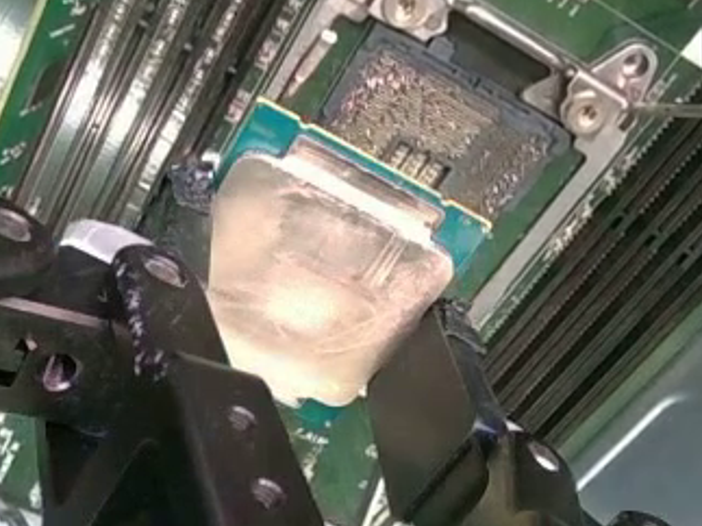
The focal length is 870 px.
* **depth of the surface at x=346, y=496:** 252 mm.
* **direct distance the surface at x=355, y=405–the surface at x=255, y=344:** 88 mm.
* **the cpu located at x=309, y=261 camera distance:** 145 mm.
